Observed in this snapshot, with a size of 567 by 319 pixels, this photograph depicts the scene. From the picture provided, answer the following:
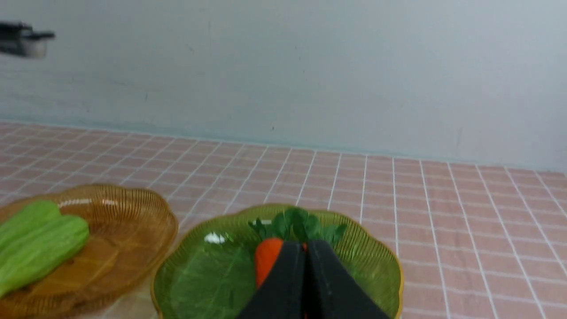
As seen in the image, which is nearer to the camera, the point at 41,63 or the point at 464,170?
the point at 464,170

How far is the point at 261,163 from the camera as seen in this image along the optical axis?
660 mm

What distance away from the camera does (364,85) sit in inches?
26.58

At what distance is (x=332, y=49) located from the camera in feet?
2.165

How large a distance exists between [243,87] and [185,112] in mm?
129

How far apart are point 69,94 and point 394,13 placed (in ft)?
2.042

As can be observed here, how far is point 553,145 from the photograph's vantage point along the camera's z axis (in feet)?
2.182

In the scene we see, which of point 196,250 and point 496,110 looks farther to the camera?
point 496,110

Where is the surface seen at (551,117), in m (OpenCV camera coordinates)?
(0.415, -0.080, 0.646)

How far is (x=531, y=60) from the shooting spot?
0.615 m

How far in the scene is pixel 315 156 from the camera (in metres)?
0.691

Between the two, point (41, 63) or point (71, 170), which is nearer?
point (71, 170)

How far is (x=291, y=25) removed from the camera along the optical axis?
65.4 cm

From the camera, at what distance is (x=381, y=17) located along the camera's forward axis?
2.051 ft

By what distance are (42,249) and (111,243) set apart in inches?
2.70

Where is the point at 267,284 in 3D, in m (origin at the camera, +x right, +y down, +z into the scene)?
(-0.006, 0.026, 0.090)

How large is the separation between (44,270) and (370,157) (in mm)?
500

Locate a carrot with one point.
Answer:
[266,259]
